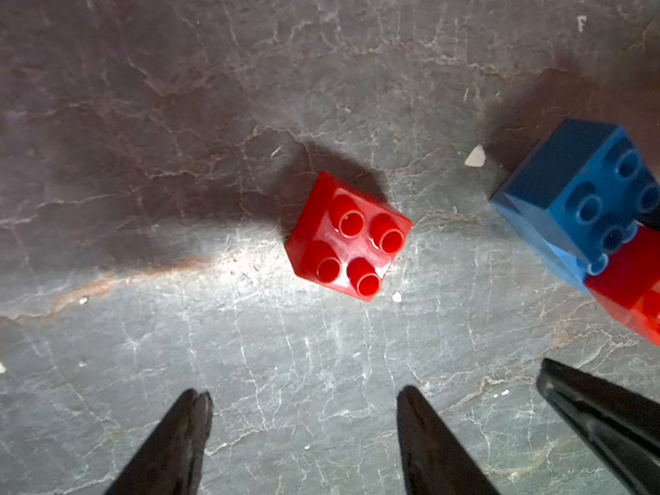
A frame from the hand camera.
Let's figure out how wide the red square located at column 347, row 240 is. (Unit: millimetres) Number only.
35

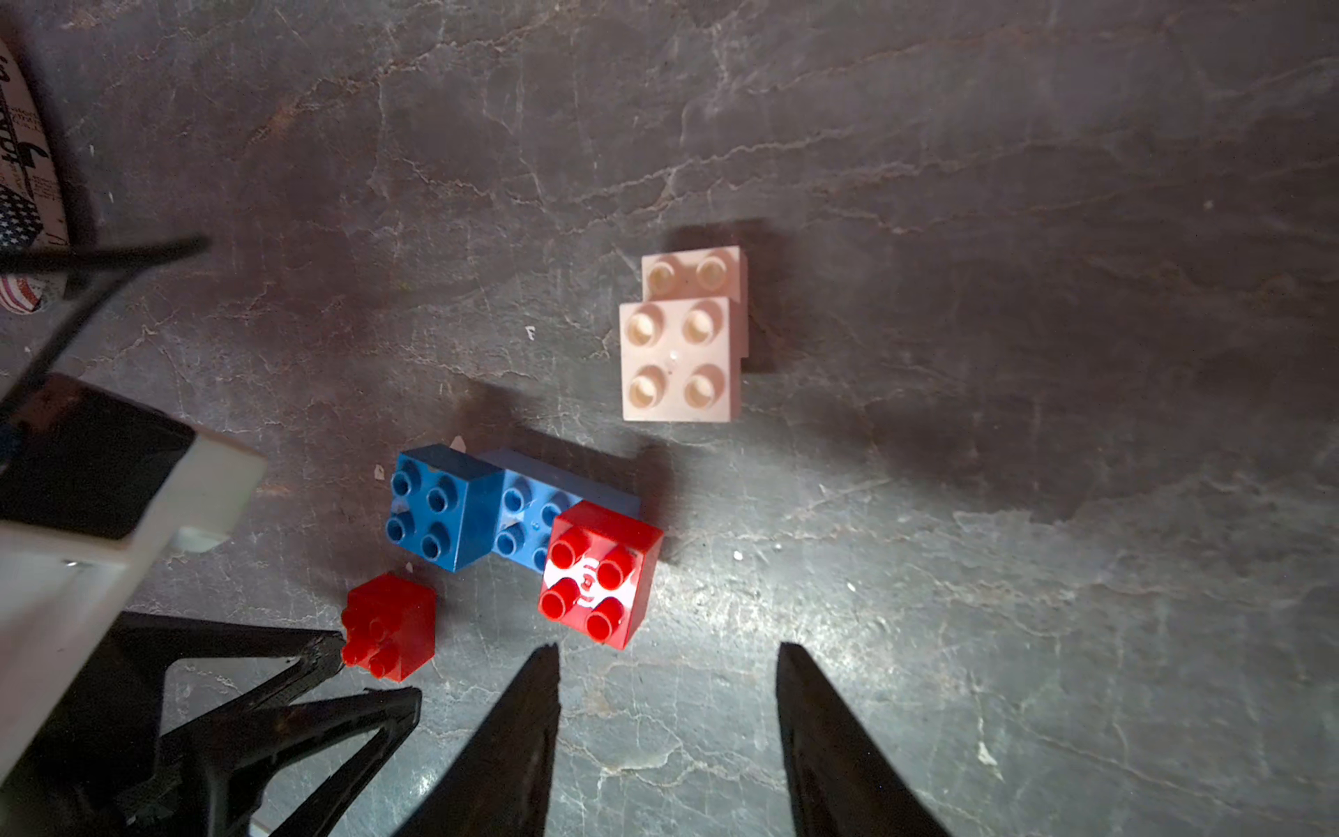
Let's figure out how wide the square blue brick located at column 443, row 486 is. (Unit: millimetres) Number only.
37

